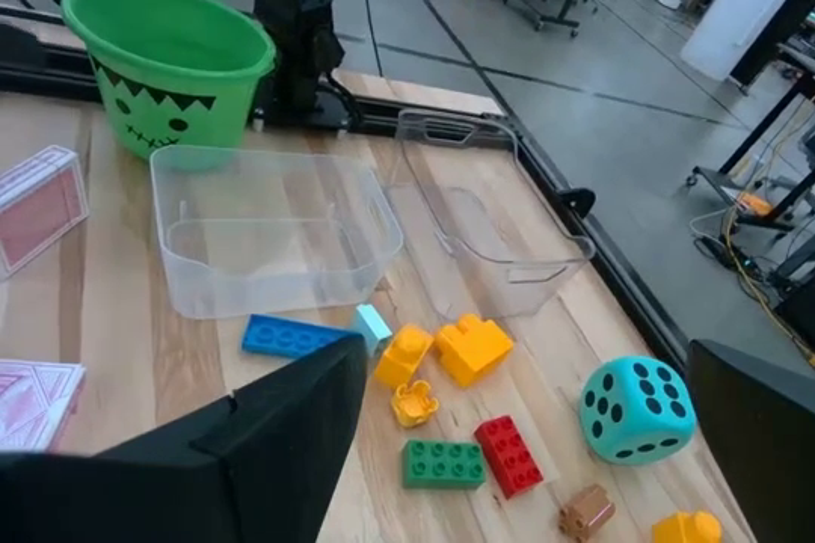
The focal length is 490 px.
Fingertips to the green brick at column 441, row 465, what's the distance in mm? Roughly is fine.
The green brick at column 441, row 465 is 320 millimeters away.
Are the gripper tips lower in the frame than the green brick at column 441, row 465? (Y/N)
N.
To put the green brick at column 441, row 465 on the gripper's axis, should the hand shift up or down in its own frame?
In the tool frame, pointing straight at the green brick at column 441, row 465 requires the gripper to move down.
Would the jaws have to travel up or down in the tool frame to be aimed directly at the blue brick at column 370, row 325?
In the end effector's frame, the vertical direction toward the blue brick at column 370, row 325 is down.
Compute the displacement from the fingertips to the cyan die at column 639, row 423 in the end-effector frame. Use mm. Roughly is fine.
Head 131 millimeters right, 227 millimeters down and 273 millimeters forward.
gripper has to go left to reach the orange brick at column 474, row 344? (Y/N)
Y
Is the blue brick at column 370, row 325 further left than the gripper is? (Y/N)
Y
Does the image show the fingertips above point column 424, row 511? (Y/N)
Y.
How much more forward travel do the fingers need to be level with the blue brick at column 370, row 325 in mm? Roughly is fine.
Roughly 307 millimeters.
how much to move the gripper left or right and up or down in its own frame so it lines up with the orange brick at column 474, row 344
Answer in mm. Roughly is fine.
Aligning the claw with the orange brick at column 474, row 344 in the gripper frame takes 19 millimeters left and 179 millimeters down.
